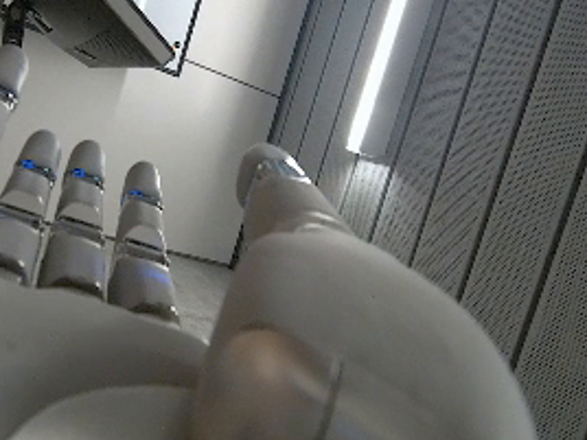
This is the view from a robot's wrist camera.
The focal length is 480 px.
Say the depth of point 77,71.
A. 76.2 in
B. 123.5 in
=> A. 76.2 in
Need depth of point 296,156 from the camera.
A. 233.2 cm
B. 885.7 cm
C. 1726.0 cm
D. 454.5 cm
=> A. 233.2 cm
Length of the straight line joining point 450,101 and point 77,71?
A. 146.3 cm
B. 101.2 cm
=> A. 146.3 cm
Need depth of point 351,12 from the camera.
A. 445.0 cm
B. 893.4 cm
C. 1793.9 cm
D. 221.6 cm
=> D. 221.6 cm
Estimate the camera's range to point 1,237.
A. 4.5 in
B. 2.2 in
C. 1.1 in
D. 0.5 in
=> A. 4.5 in
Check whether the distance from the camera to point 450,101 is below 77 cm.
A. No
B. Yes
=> A. No
